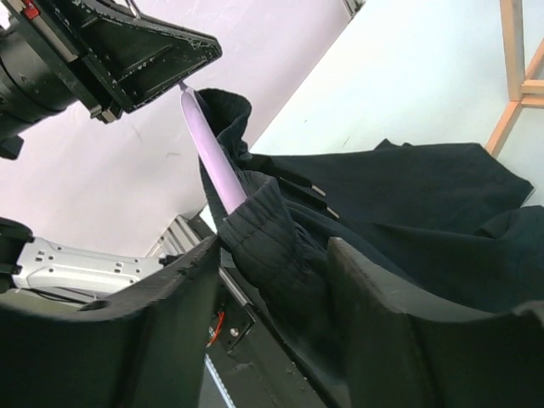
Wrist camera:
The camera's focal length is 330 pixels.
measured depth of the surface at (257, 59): 81.9 centimetres.
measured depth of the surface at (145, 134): 75.0 centimetres.
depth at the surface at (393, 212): 49.3 centimetres.
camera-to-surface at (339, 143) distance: 66.4 centimetres.
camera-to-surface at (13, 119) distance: 25.2 centimetres.
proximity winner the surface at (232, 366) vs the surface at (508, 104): The surface at (508, 104).
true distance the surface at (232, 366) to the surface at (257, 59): 68.7 centimetres.
